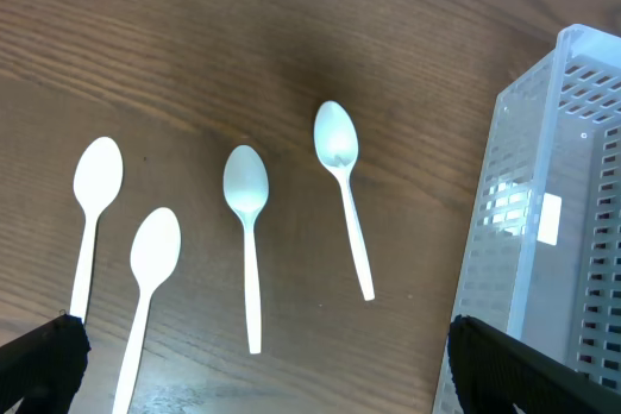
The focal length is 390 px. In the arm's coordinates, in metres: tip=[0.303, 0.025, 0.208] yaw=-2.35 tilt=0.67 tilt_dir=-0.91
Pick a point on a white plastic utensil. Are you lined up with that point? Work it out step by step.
White plastic utensil: at (336, 139)
Going straight down, the gripper lands at: (233, 298)
Offset right in the image ≈ 0.083 m
Offset up in the image ≈ 0.132 m
Image right, in the arm's axes = (cos(yaw), sin(yaw)) = (cos(-2.35), sin(-2.35)) = (-0.703, -0.711)
Image up, in the arm's axes = (-sin(yaw), cos(yaw)) = (0.711, -0.703)
Move = offset right * image right + offset up * image up = 0.083 * (-0.703, -0.711) + 0.132 * (0.711, -0.703) = (0.036, -0.152) m
New position = tip + move = (0.303, 0.025) + (0.036, -0.152) = (0.339, -0.127) m
Distance to move = sqrt(0.036^2 + (-0.152)^2) = 0.156 m
Lined up (within 0.02 m)? 0.156 >= 0.02, so no
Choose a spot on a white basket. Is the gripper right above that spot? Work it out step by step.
White basket: at (550, 277)
Going straight down, the gripper lands at: (233, 298)
Offset right in the image ≈ 0.274 m
Offset up in the image ≈ 0.019 m
Image right, in the arm's axes = (cos(yaw), sin(yaw)) = (cos(-2.35), sin(-2.35)) = (-0.703, -0.711)
Image up, in the arm's axes = (-sin(yaw), cos(yaw)) = (0.711, -0.703)
Move = offset right * image right + offset up * image up = 0.274 * (-0.703, -0.711) + 0.019 * (0.711, -0.703) = (-0.179, -0.208) m
New position = tip + move = (0.303, 0.025) + (-0.179, -0.208) = (0.124, -0.183) m
Distance to move = sqrt((-0.179)^2 + (-0.208)^2) = 0.274 m
Lined up (within 0.02 m)? 0.274 >= 0.02, so no
